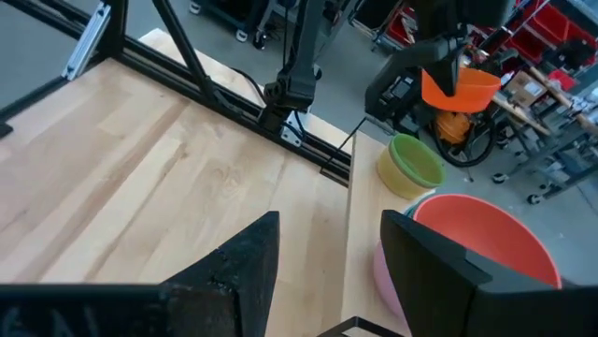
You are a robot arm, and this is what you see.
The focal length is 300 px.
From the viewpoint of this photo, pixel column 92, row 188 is 17.3in away.
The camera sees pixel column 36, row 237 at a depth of 14.7in.
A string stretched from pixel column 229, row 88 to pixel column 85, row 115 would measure 12.4in.
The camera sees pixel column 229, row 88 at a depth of 28.9in.
